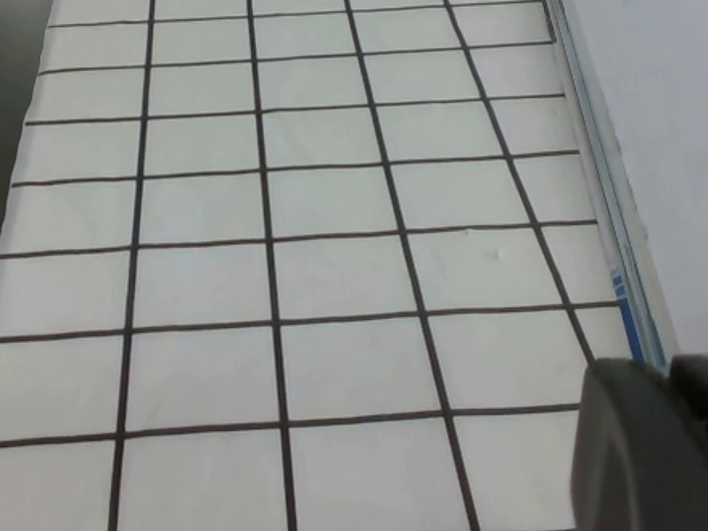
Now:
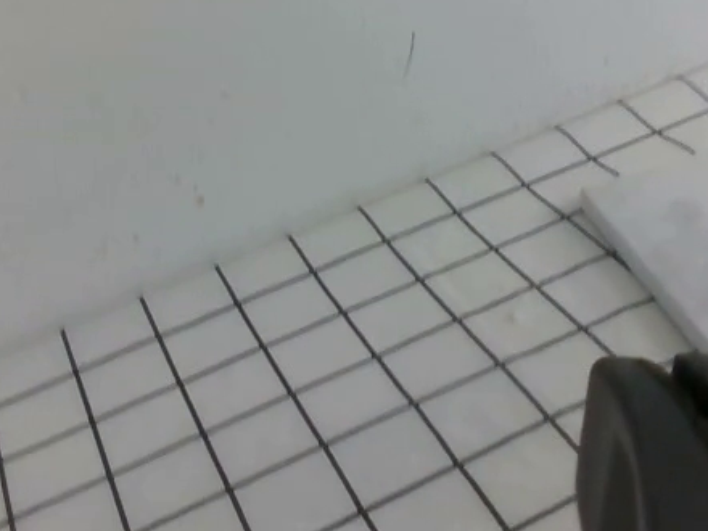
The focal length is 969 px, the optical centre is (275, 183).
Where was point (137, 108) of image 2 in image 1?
out of view
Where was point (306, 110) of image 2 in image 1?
out of view
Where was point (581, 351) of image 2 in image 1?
out of view
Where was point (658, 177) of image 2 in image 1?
out of view
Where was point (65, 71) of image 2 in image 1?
out of view
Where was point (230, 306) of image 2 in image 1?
out of view
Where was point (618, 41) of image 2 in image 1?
out of view
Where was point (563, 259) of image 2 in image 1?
out of view
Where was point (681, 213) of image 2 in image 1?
out of view
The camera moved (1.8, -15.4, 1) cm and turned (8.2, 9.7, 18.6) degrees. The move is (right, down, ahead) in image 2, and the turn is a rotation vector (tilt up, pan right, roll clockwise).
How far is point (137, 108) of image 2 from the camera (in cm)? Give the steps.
Match in image 1: out of view, so can't triangulate
Depth ≈ 51.1 cm
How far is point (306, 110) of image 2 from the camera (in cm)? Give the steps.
Match in image 1: out of view, so can't triangulate
Depth ≈ 55.8 cm
